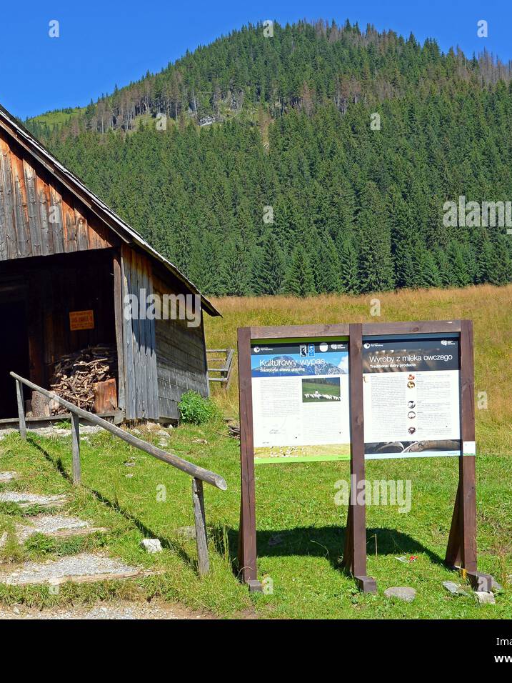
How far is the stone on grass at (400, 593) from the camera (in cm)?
644.1
